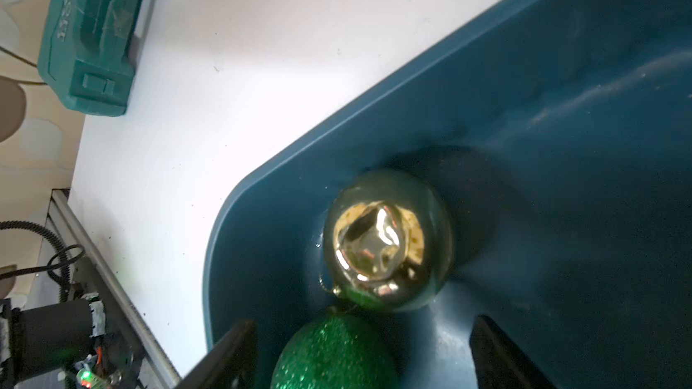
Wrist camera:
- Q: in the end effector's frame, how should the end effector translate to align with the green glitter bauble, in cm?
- left: 1.1 centimetres, then down: 3.1 centimetres
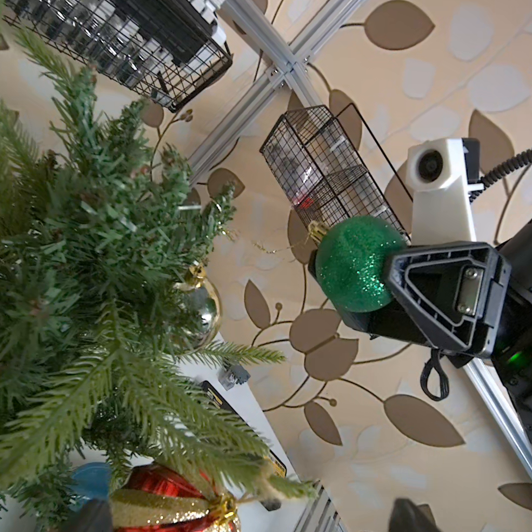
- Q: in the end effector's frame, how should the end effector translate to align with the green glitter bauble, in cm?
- right: 6.5 centimetres, then up: 1.9 centimetres
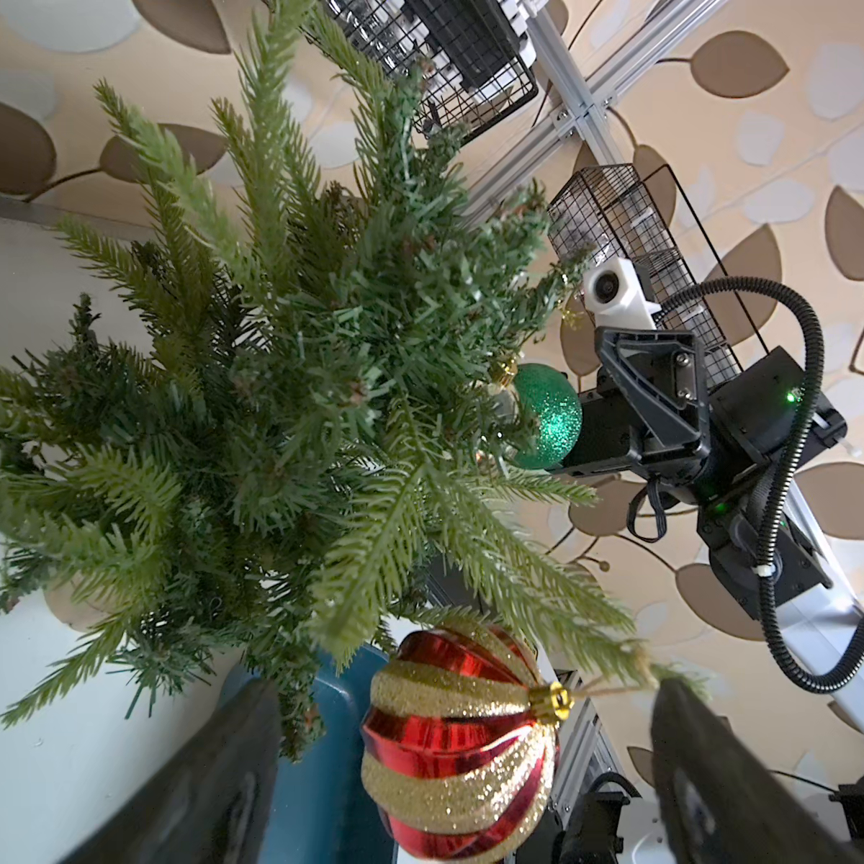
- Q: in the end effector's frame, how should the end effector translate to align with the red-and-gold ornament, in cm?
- left: 0.2 centimetres, then down: 6.4 centimetres
